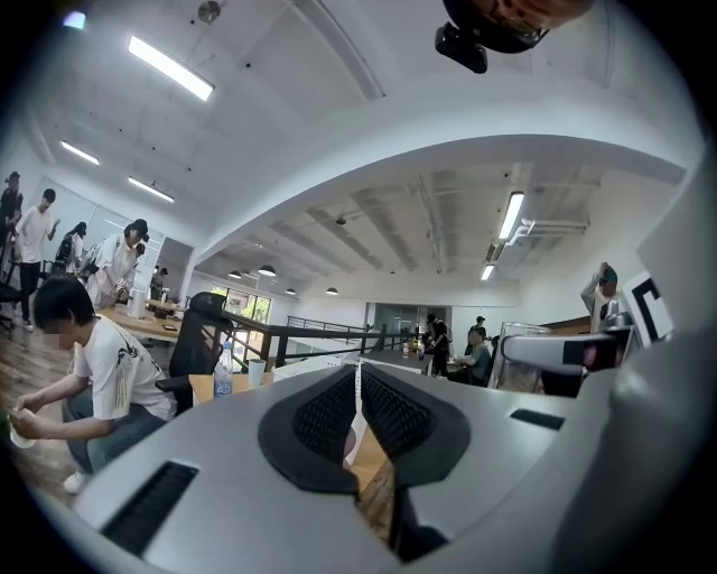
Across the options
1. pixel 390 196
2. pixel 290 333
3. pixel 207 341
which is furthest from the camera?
pixel 390 196

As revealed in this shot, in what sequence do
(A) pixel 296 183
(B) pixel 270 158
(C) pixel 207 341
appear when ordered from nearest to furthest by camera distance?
(C) pixel 207 341
(A) pixel 296 183
(B) pixel 270 158

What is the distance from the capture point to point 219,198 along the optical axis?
3.59 meters

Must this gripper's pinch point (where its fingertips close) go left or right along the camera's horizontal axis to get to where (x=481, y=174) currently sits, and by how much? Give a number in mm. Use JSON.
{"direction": "right", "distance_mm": 1939}

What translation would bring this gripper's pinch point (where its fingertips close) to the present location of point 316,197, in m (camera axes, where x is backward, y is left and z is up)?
(-1.291, 0.367, 0.818)

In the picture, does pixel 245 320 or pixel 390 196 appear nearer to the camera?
pixel 245 320

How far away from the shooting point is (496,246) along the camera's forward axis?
9.011 feet

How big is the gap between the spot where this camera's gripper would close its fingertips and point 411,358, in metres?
2.36

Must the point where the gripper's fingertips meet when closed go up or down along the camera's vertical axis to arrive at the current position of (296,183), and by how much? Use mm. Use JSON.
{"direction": "up", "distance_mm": 1061}

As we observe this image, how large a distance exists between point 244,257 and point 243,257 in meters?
0.05

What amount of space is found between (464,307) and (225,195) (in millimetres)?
8180

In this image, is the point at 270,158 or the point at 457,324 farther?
the point at 457,324

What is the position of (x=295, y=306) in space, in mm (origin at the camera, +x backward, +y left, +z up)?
(-7989, 3011, -1130)

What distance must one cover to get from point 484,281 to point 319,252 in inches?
244.45

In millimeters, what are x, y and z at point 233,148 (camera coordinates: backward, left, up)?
(-2199, 2254, 2475)

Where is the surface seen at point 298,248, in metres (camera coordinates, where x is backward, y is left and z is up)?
(-6.128, 2.189, 1.326)

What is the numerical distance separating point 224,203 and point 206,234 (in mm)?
1046

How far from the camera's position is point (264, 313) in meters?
7.02

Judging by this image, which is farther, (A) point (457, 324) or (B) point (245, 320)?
(A) point (457, 324)

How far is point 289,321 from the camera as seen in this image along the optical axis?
757.4 cm

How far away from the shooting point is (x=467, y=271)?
566.9cm

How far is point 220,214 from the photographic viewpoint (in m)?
3.61

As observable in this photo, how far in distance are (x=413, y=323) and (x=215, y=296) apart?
20.798 feet

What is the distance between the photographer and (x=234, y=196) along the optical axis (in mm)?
3195

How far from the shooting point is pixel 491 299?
16.772ft

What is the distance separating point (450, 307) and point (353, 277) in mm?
4218

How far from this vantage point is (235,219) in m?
2.41
